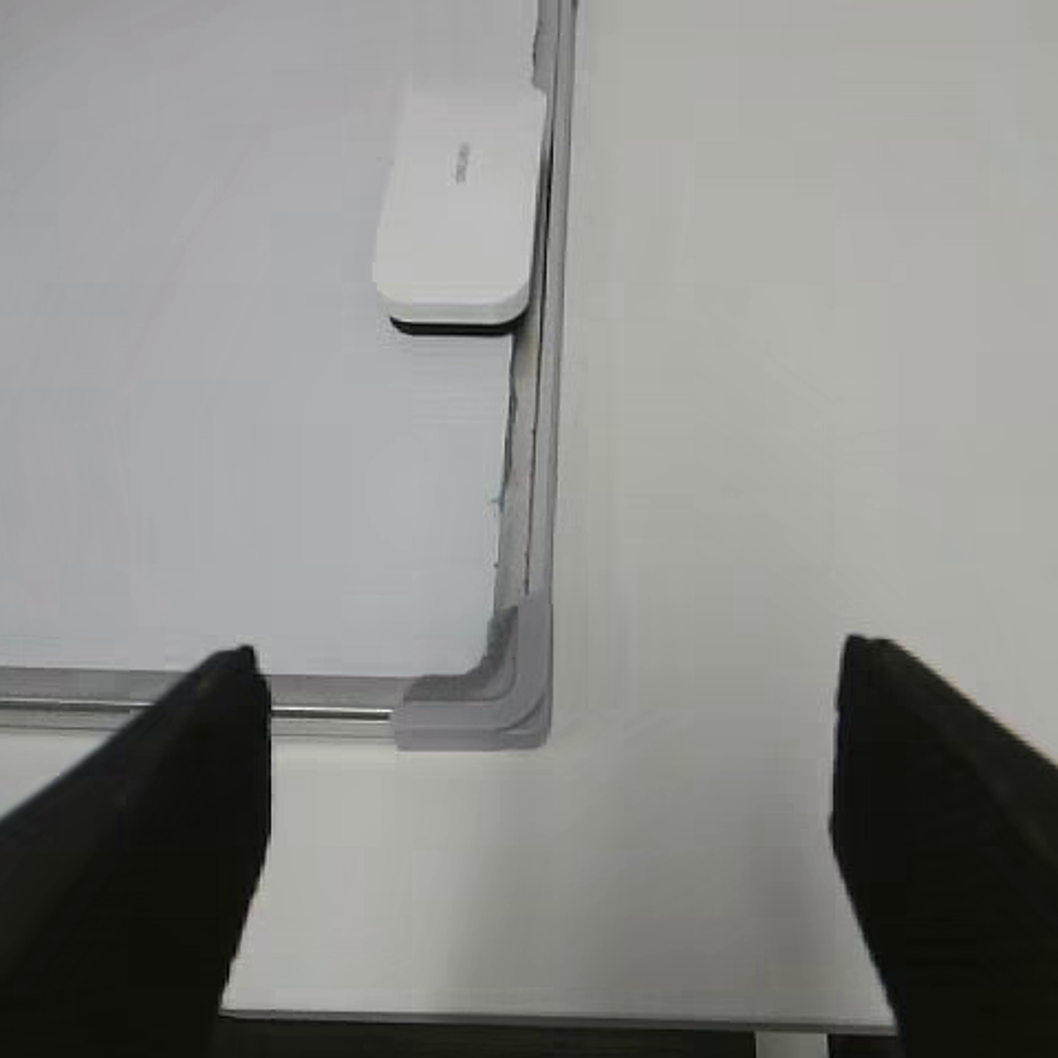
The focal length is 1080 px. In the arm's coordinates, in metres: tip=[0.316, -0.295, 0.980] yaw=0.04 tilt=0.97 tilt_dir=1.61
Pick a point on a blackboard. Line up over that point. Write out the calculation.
Blackboard: at (474, 702)
Where the gripper would land: (536, 969)
Gap right in the image ≈ -0.019 m
Gap up in the image ≈ 0.075 m
Image right, in the arm's axes = (cos(yaw), sin(yaw)) = (cos(0.04), sin(0.04)) = (0.999, 0.040)
Image up, in the arm's axes = (-sin(yaw), cos(yaw)) = (-0.040, 0.999)
Move = gap right × image right + gap up × image up = -0.019 × (0.999, 0.040) + 0.075 × (-0.040, 0.999) = (-0.022, 0.074) m
Target = tip + move = (0.316, -0.295) + (-0.022, 0.074) = (0.294, -0.221) m
Distance to move = √((-0.022)² + 0.074²) = 0.077 m
Lined up before moving (within 0.02 m)? 0.077 ≥ 0.02, so no
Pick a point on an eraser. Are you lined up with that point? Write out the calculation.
Eraser: at (463, 203)
Where the gripper would land: (536, 969)
Gap right in the image ≈ -0.029 m
Gap up in the image ≈ 0.291 m
Image right, in the arm's axes = (cos(yaw), sin(yaw)) = (cos(0.04), sin(0.04)) = (0.999, 0.040)
Image up, in the arm's axes = (-sin(yaw), cos(yaw)) = (-0.040, 0.999)
Move = gap right × image right + gap up × image up = -0.029 × (0.999, 0.040) + 0.291 × (-0.040, 0.999) = (-0.041, 0.290) m
Target = tip + move = (0.316, -0.295) + (-0.041, 0.290) = (0.275, -0.005) m
Distance to move = √((-0.041)² + 0.290²) = 0.293 m
Lined up (within 0.02 m)? 0.293 ≥ 0.02, so no
